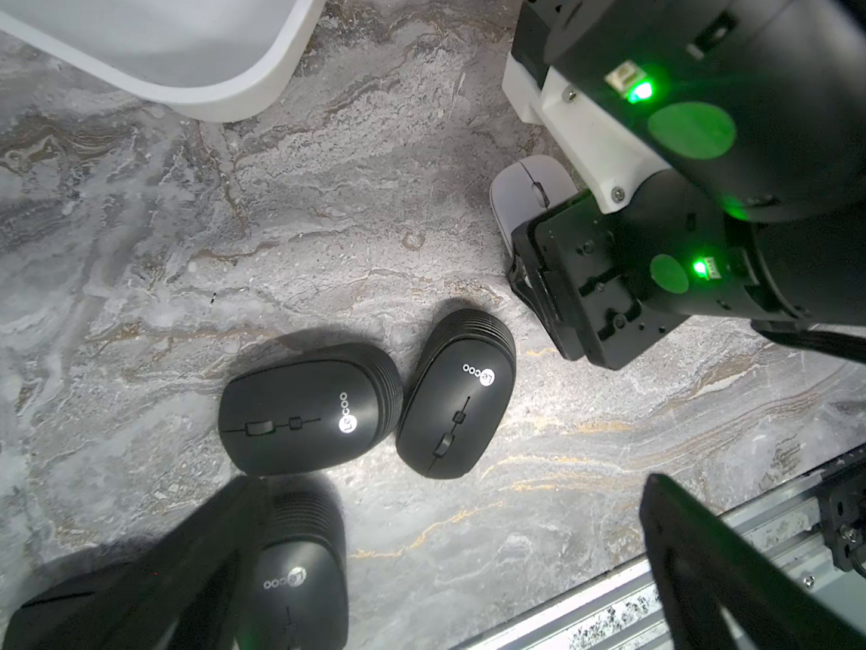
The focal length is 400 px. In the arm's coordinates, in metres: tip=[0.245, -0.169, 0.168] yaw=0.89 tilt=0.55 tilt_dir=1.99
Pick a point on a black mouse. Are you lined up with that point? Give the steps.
Black mouse: pixel (464, 372)
Where the gripper would land: (392, 376)
Offset right in the picture ≈ 0.040 m
Offset up in the picture ≈ 0.000 m
Picture right, in the arm's axes = (cos(yaw), sin(yaw)) = (cos(0.89), sin(0.89)) = (0.629, 0.777)
Picture up, in the arm's axes = (-sin(yaw), cos(yaw)) = (-0.777, 0.629)
Move = offset right × picture right + offset up × picture up = 0.040 × (0.629, 0.777) + 0.000 × (-0.777, 0.629) = (0.025, 0.031) m
New position = tip + move = (0.245, -0.169) + (0.025, 0.031) = (0.270, -0.138) m
Distance to move = √(0.025² + 0.031²) = 0.040 m
Lined up (within 0.02 m)? 0.040 ≥ 0.02, so no
